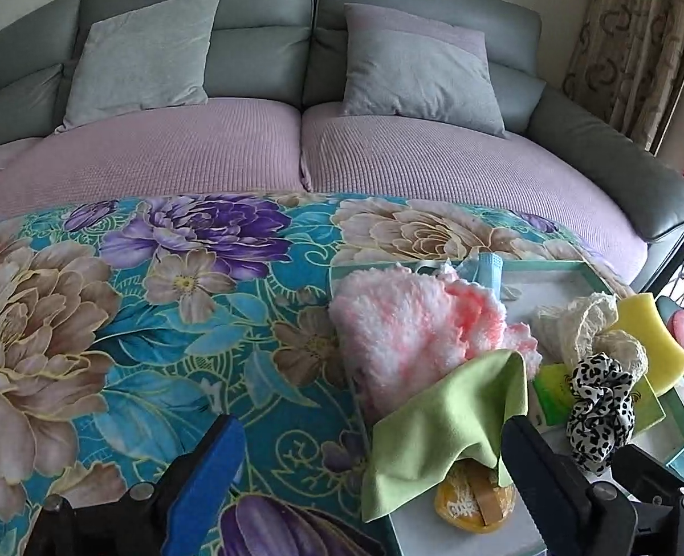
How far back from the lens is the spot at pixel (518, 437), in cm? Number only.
8.8
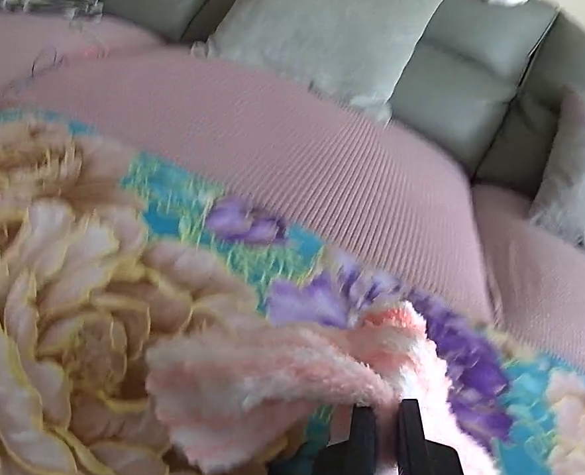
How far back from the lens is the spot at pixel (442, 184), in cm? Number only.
61.1
